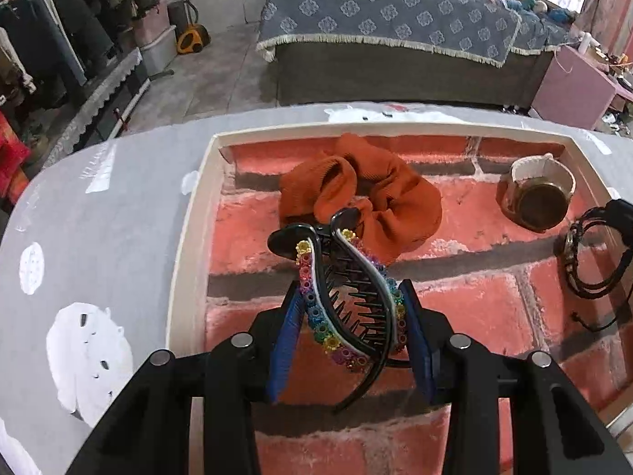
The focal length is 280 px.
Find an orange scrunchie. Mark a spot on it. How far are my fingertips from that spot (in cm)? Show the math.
Where the fingertips would meet: at (349, 292), depth ≈ 13.1 cm
Orange scrunchie: at (401, 207), depth ≈ 15.9 cm
Forward = object depth − fingertip depth = 15.9 − 13.1 = 2.8 cm
Right of the fingertips ≈ 3.0 cm
Down from the fingertips ≈ -4.2 cm
Straight-line distance = √(forward² + right² + down²) = √(2.8² + 3.0² + (-4.2)²) = 5.9 cm
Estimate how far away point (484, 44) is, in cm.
116.1
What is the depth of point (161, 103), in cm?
158.1
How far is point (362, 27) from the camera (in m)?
1.056
